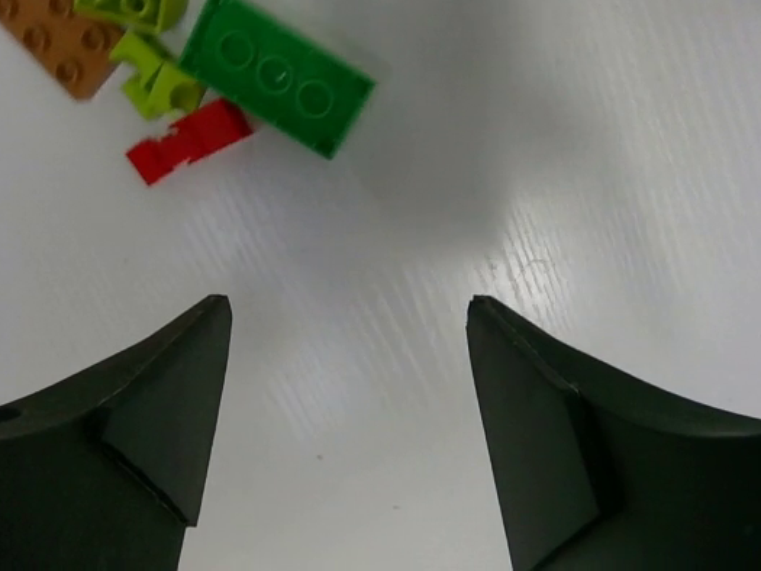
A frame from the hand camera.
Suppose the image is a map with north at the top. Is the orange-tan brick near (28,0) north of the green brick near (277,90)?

yes

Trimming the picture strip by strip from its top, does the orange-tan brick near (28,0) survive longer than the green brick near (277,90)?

no

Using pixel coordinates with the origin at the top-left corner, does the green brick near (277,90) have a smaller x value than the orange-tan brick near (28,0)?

no

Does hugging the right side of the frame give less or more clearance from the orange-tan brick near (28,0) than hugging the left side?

more

